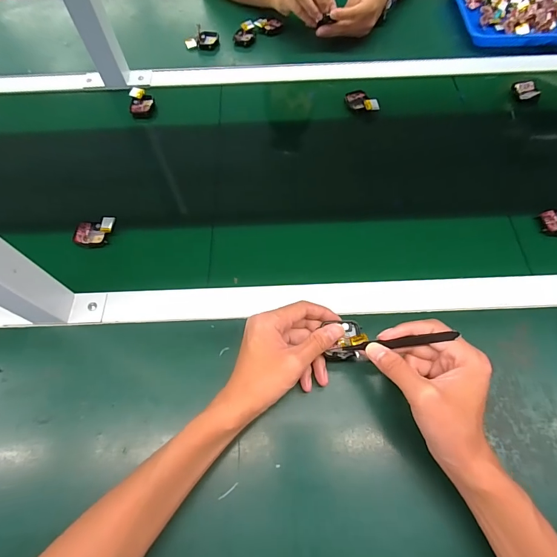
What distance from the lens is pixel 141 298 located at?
0.429 metres

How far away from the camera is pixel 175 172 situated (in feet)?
3.953

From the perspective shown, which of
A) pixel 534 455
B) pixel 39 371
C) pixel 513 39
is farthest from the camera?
pixel 513 39

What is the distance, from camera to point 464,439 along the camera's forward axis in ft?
0.926

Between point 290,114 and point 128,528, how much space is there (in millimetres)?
1131

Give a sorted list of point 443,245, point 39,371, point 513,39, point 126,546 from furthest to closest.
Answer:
point 513,39 > point 443,245 > point 39,371 > point 126,546

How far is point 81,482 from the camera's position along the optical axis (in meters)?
0.340

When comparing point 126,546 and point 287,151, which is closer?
point 126,546

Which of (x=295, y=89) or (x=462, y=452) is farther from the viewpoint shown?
(x=295, y=89)

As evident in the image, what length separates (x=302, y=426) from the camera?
0.360m

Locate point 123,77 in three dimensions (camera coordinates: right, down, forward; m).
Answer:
(-0.266, -0.346, 0.595)

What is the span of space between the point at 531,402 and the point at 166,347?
15.75 inches

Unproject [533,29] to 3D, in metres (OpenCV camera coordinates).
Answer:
(0.460, -0.449, 0.624)

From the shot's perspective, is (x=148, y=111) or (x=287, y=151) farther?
(x=287, y=151)

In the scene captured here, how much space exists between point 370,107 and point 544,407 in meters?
0.479

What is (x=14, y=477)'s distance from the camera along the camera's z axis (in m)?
0.344

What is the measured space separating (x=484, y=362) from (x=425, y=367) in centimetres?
5.2

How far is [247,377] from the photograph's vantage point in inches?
12.50

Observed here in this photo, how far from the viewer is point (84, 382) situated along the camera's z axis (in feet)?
1.254

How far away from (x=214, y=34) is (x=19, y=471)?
2.412 feet

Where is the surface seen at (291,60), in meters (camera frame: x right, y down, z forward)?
(0.026, -0.427, 0.678)

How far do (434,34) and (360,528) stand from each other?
824 mm

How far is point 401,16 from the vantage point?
693 millimetres
